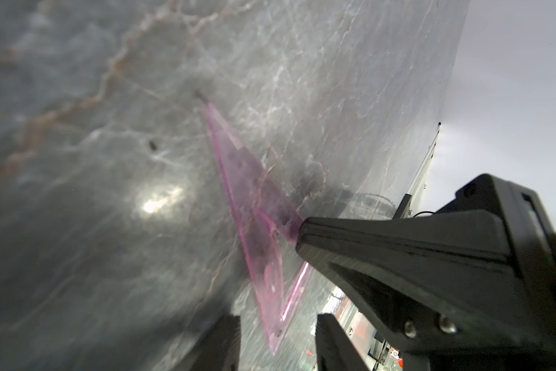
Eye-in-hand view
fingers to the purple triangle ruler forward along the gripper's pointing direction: 18 mm
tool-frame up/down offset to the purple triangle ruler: 40 mm up
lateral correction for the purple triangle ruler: 3 mm left
